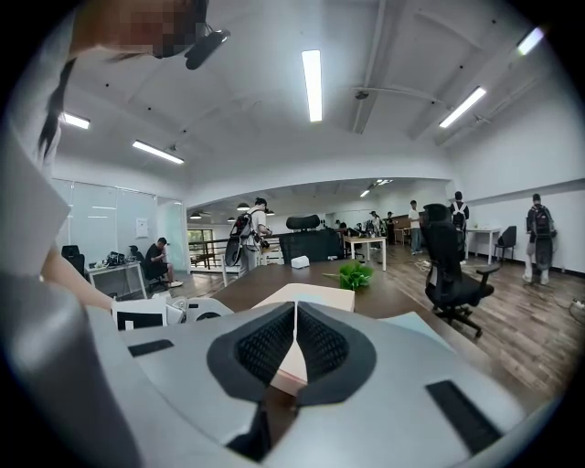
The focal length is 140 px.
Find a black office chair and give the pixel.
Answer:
[452, 266]

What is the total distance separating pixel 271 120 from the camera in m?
2.689

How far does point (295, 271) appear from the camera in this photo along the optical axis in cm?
87.5

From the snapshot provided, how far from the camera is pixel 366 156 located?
285.6cm

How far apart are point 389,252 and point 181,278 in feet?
21.477

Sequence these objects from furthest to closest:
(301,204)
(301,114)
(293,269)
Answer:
(301,204)
(301,114)
(293,269)

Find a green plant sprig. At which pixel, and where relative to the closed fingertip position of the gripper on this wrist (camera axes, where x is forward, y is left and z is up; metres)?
(354, 274), offset (0.431, -0.254, -0.115)

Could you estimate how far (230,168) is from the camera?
347.7 centimetres

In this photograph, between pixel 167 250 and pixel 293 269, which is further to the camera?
pixel 167 250

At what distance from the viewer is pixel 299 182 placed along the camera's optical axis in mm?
3180

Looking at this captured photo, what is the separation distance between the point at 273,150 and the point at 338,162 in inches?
66.08

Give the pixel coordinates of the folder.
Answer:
(305, 297)

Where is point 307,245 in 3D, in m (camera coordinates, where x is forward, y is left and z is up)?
(1.410, -0.130, -0.113)

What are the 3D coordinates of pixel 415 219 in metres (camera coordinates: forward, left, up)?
(3.549, -3.823, 0.465)

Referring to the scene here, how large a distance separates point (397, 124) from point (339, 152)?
1697 mm

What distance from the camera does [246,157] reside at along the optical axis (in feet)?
11.085

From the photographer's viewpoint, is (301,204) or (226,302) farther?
(301,204)

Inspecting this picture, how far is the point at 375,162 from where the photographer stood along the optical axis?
2826 mm

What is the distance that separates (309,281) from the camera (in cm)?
68.5

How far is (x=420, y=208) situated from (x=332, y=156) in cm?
383.4
